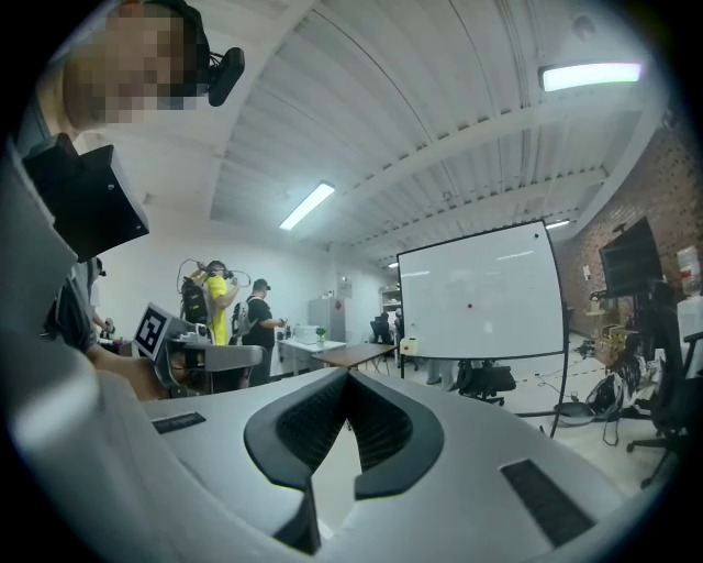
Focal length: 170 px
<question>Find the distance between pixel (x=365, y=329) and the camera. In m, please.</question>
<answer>5.71 metres</answer>
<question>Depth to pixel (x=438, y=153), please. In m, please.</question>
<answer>1.82 metres</answer>
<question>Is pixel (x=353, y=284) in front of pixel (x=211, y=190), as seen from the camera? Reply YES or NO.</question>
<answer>NO</answer>
